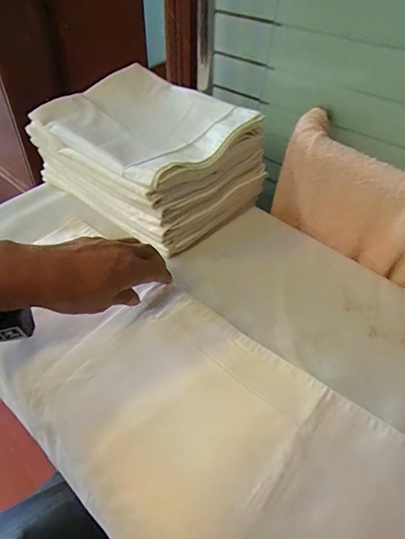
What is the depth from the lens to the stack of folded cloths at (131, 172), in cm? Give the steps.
Opposite edges: (52, 100), (239, 215)
Actual size parallel to the image plane ≈ 32.3 cm
Size in pixels = √((239 - 52)² + (215 - 100)²) = 220 px
Focal length ≈ 410 px
Depth = focal length · actual size / size in pixels = 410 · 32.3 / 220 = 60.2 cm
